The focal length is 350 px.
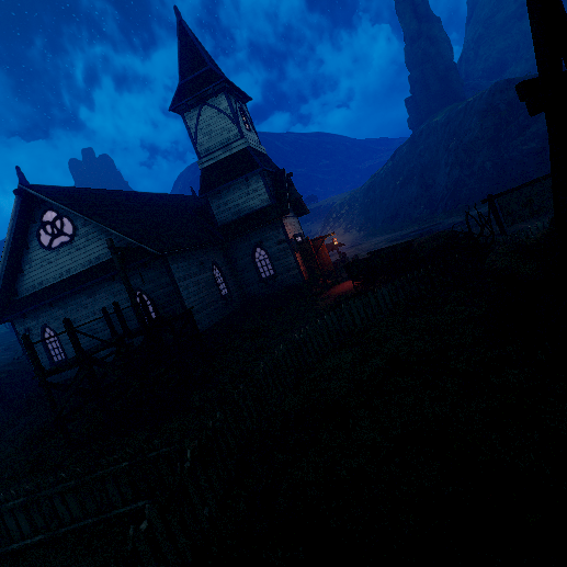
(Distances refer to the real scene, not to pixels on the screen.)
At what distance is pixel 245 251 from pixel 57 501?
52.0 feet

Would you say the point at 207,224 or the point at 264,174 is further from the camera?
the point at 207,224

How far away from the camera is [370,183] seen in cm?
6590

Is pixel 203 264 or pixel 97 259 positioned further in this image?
pixel 203 264

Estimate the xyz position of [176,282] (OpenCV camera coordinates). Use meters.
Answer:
(-4.84, -0.09, 16.05)

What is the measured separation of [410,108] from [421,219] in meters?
39.1

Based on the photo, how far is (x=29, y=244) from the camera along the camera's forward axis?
17.8 meters

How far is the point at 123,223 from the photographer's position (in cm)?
1649

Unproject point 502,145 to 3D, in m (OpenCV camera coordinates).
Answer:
(23.54, -14.88, 35.91)

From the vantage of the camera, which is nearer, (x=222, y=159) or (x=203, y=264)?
(x=203, y=264)

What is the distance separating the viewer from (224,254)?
69.6ft

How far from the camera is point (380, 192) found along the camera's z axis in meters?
59.8

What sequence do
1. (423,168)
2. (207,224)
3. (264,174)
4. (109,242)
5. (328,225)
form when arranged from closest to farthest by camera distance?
(109,242) < (264,174) < (207,224) < (423,168) < (328,225)

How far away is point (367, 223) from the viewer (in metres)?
57.6

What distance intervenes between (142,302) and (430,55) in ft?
245

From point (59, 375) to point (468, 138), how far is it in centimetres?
4716

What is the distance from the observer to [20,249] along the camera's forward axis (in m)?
17.8

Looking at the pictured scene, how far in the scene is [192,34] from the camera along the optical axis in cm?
2089

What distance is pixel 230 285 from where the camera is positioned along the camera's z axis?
20.7 meters

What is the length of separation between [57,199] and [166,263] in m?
5.86

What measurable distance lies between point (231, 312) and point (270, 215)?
5.81 m

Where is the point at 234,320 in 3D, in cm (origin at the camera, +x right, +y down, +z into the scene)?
(-277, 204, 2005)

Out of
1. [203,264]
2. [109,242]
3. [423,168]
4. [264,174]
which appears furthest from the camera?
[423,168]
